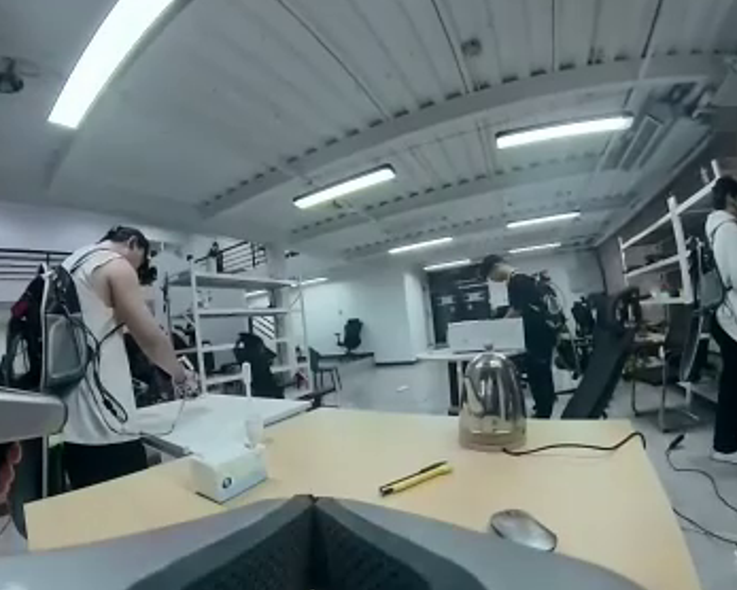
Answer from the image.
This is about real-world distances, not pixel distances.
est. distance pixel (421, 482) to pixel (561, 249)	18.2 ft.
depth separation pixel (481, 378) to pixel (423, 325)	14.8 ft.
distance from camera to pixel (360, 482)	1.8 ft.
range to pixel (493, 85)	7.9 ft.
